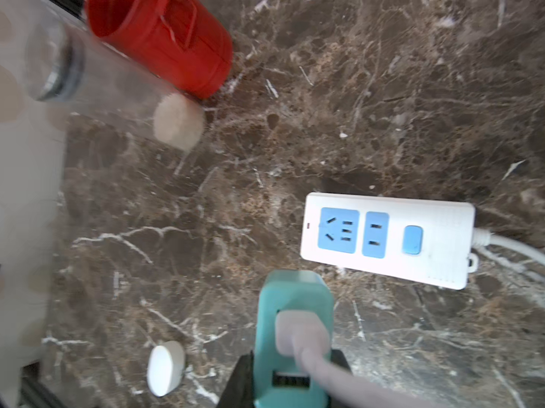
**Question:** When adding a border on one side to centre the power strip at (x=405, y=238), which side is left without a border, right or left?
**Answer:** Left.

**Question:** Is a small leftward camera yaw a good way to centre the power strip?
**Answer:** No.

